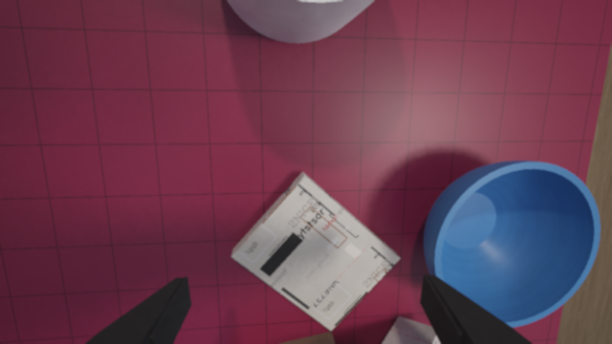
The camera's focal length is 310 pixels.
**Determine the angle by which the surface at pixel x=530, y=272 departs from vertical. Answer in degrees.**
About 26 degrees

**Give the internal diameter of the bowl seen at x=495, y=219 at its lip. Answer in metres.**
About 0.089 m

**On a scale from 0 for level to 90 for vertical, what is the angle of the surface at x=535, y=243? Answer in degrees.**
About 56 degrees

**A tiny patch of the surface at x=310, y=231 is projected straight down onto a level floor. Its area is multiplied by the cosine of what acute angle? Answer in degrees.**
About 0 degrees

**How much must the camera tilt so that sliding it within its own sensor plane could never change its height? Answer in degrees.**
About 13 degrees

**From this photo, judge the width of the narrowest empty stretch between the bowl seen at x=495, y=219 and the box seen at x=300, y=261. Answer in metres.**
About 0.016 m

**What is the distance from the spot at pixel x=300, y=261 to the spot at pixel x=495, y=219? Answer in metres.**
About 0.137 m

